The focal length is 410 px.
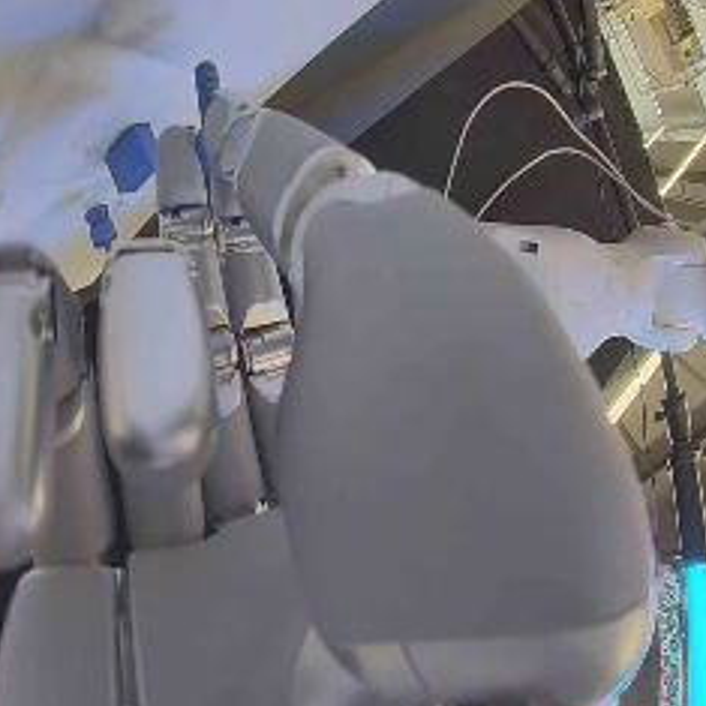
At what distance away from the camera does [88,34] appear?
3.52 inches

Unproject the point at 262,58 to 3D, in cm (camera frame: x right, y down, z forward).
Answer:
(-4.7, -12.1, 18.1)

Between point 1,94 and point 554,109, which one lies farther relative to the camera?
point 554,109

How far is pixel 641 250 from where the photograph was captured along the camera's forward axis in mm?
368

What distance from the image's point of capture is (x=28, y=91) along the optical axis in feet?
0.294

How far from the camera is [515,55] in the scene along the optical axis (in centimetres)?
56.5

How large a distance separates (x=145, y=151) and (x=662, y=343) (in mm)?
493

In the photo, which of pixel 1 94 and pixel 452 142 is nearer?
pixel 1 94

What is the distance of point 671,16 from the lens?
2.160 m

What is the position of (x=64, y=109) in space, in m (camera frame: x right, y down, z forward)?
(-0.104, -0.066, 0.110)

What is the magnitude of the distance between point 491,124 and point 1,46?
662 millimetres

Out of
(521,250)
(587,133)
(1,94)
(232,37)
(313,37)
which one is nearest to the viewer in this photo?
(1,94)

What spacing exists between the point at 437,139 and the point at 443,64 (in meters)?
0.100

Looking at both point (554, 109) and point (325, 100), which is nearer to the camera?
point (325, 100)

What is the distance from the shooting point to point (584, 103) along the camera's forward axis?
0.561 m

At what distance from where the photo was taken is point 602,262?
33.4cm

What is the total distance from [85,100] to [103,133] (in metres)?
0.026

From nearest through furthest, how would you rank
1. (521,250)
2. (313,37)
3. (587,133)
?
(313,37)
(521,250)
(587,133)

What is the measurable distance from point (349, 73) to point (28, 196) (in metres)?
0.261

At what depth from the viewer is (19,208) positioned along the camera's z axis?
14.0 centimetres

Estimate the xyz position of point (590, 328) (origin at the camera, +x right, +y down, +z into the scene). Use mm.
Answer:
(216, -10, 335)

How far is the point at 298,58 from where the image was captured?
0.211 metres

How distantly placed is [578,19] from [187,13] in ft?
2.251
